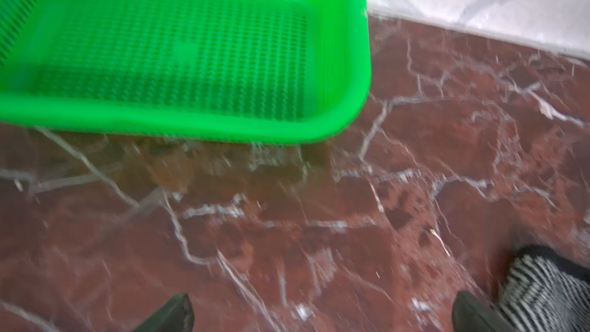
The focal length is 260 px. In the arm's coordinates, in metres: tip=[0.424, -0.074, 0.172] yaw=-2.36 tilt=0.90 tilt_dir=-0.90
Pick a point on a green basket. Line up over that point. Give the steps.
Green basket: pixel (156, 30)
Spot straight below the gripper: (298, 291)
Offset right in the image ≈ -0.174 m
Offset up in the image ≈ 0.257 m
Image right, in the arm's axes = (cos(yaw), sin(yaw)) = (cos(-2.36), sin(-2.36)) = (-0.710, -0.704)
Image up, in the arm's axes = (-sin(yaw), cos(yaw)) = (0.704, -0.710)
Move = offset right * image right + offset up * image up = -0.174 * (-0.710, -0.704) + 0.257 * (0.704, -0.710) = (0.304, -0.060) m
Goal = tip + move = (0.424, -0.074) + (0.304, -0.060) = (0.728, -0.134) m
Length of the move = sqrt(0.304^2 + (-0.060)^2) = 0.310 m
Lined up to begin with (within 0.02 m)? 0.310 >= 0.02, so no
